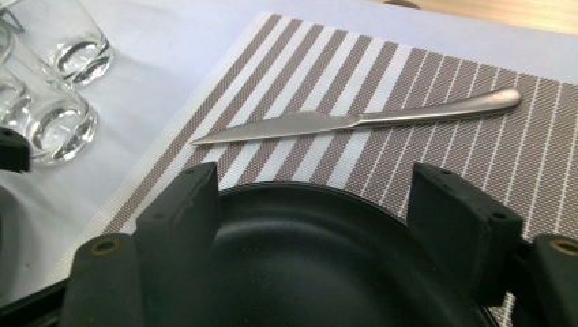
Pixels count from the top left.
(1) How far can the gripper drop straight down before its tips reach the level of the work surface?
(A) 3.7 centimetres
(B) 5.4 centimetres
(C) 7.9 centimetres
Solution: (C)
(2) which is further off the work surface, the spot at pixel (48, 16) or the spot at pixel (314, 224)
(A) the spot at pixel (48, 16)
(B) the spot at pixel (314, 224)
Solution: (A)
